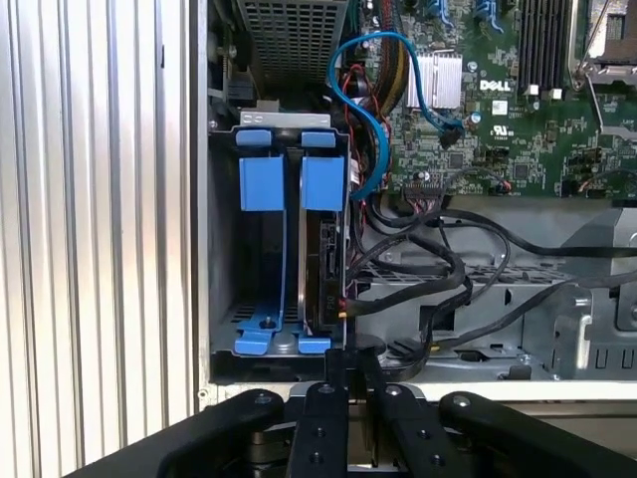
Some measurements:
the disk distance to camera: 0.206 m
